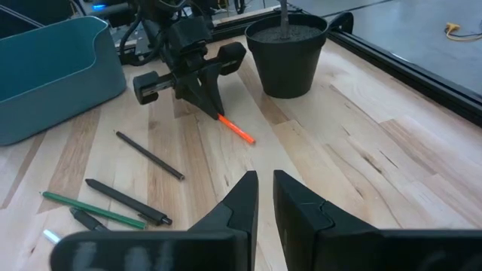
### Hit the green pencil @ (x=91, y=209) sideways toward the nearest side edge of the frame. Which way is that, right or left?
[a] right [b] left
[b]

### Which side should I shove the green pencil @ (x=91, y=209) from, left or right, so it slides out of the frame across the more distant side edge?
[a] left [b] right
[a]

